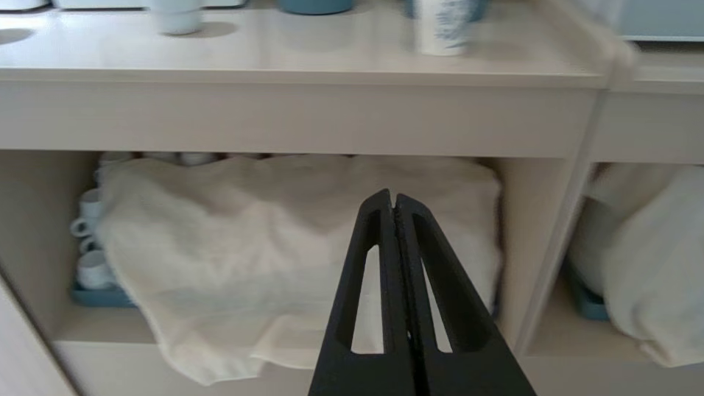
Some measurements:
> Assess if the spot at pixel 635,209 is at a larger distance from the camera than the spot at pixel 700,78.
yes
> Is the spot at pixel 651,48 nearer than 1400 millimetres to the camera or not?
yes
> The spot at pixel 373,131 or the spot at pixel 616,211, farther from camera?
the spot at pixel 616,211
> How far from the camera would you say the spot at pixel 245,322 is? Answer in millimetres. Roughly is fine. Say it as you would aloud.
eight hundred forty-one millimetres
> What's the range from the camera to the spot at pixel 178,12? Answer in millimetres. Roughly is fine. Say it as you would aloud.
six hundred fifteen millimetres
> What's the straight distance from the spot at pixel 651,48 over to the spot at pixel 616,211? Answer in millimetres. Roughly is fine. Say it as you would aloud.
three hundred two millimetres
